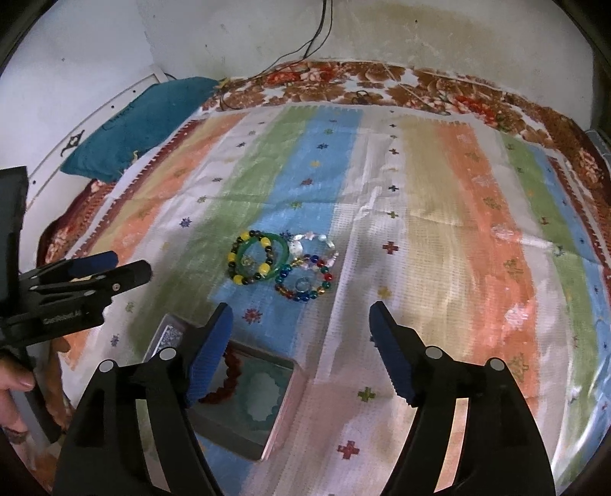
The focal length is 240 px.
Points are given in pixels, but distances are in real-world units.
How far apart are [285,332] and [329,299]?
0.197 feet

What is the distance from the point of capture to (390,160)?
14.98 inches

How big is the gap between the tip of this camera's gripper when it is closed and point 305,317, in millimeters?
123

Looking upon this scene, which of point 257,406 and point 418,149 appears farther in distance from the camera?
point 418,149

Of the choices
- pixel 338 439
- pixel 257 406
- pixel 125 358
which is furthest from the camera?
pixel 125 358

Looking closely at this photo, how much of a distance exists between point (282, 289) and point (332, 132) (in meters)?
0.369

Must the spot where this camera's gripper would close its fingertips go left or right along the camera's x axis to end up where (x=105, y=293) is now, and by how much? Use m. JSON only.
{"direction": "left", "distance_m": 0.124}

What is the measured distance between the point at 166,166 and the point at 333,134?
433 millimetres

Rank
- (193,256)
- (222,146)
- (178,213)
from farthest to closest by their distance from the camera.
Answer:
(222,146)
(178,213)
(193,256)

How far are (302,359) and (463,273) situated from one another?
0.215m

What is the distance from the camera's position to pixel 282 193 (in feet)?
1.220

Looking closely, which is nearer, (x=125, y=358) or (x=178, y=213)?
(x=125, y=358)

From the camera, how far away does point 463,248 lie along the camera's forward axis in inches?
10.15

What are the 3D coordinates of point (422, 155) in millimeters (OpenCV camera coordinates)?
(225, -180, 383)

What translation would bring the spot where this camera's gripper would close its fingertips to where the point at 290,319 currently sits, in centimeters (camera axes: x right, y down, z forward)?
(-1.7, 4.0, 11.9)

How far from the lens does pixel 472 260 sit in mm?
246

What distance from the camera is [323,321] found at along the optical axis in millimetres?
240

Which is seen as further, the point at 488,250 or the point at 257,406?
the point at 488,250

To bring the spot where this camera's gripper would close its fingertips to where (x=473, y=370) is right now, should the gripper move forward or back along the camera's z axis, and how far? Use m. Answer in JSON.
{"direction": "back", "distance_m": 0.066}

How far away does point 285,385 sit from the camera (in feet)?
0.665

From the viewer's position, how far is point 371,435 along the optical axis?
155 millimetres

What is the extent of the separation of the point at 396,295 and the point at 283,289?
129 mm

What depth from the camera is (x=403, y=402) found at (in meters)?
0.173

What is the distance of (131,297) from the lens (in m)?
0.282

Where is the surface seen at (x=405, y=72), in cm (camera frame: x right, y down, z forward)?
(33.6, -59.0, 56.3)

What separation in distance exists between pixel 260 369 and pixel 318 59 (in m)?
0.963

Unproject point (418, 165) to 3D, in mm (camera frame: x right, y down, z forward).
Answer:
(203, -150, 365)
